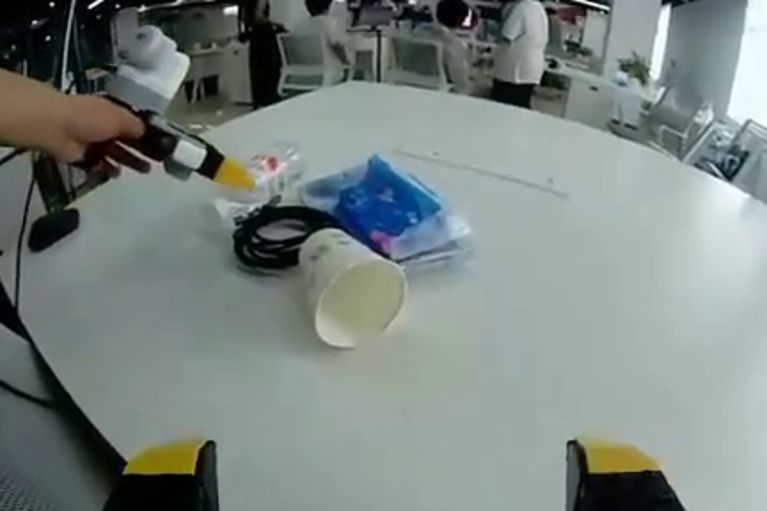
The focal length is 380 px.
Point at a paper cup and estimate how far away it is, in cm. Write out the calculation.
Pixel: (357, 290)
Edge pixels: (308, 294), (404, 275)
Size in pixels = √((404 − 308)² + (294 − 275)²) = 98 px
Actual size ≈ 7.0 cm
Distance = focal length × actual size / size in pixels = 380 × 7.0 / 98 = 27.1 cm
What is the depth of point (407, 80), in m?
2.338
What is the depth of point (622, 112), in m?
2.343
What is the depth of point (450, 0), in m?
1.901
